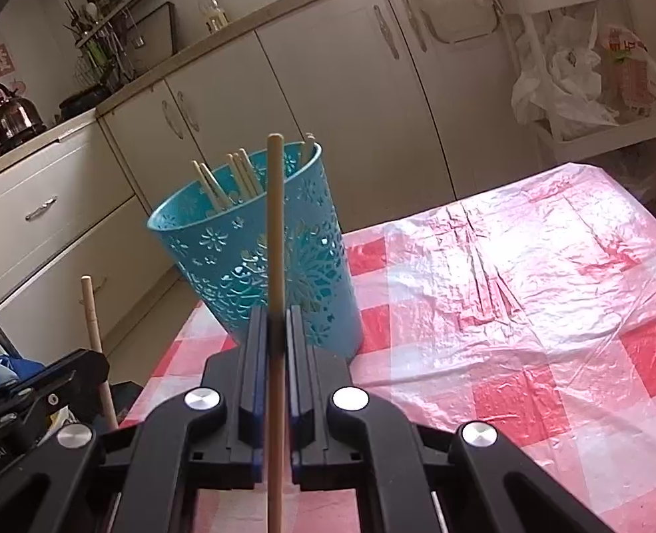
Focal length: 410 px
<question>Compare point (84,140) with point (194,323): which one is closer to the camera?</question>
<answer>point (194,323)</answer>
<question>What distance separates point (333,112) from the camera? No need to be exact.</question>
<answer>approx. 1049 mm</answer>
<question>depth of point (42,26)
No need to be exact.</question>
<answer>approx. 1453 mm</answer>
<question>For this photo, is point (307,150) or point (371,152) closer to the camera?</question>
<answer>point (307,150)</answer>
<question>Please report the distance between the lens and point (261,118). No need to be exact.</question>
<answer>approx. 1124 mm</answer>
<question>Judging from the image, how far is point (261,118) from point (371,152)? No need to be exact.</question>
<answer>approx. 335 mm</answer>
